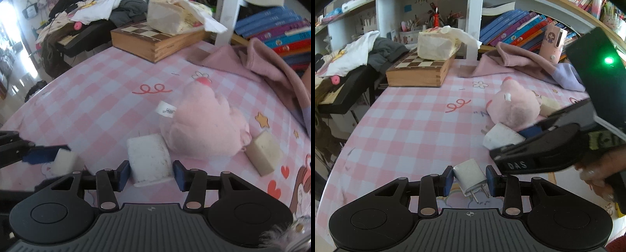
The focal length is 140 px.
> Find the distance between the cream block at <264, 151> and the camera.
It's about 5.7 in away.
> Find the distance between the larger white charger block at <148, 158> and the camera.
It's about 5.4 in away.
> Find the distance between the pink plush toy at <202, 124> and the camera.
It's about 4.9 in away.
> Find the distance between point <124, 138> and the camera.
It's about 7.4 in away.
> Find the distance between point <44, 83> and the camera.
It's about 37.4 in away.
